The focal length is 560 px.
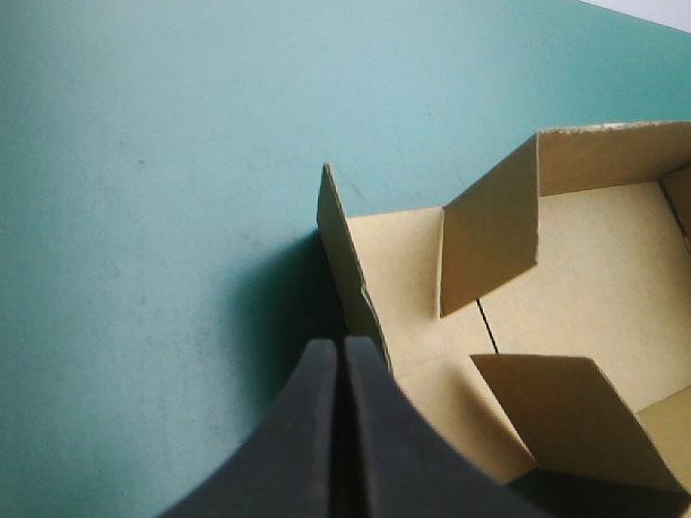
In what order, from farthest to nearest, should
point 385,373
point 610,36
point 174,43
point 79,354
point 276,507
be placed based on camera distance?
point 610,36, point 174,43, point 79,354, point 385,373, point 276,507

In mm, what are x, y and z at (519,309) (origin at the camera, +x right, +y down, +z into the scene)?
(119, 34, 389)

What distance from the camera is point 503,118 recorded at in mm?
488

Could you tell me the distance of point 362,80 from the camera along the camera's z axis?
428mm

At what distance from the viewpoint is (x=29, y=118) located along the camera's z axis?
0.995 feet

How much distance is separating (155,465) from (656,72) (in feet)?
2.147

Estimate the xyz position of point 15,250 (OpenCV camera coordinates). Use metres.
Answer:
(-0.164, -0.004, 0.278)

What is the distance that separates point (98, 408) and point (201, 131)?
0.567 feet

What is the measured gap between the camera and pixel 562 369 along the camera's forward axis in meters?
0.292

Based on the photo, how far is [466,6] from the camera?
0.521 m

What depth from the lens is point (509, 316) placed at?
0.383 metres

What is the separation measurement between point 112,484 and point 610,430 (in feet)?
0.792

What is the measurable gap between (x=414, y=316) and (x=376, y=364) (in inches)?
9.62

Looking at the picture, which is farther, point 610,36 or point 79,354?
point 610,36

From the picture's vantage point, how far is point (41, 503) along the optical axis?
0.820 feet

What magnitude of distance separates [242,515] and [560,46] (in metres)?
0.607

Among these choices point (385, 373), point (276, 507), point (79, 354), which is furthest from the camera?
point (79, 354)

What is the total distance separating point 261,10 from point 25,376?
29.1 centimetres

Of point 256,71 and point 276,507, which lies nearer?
point 276,507

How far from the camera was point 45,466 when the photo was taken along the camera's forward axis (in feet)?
0.837

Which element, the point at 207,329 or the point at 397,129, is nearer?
the point at 207,329

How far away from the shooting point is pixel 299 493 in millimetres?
67

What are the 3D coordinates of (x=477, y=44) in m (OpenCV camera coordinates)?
(0.121, -0.197, 0.508)
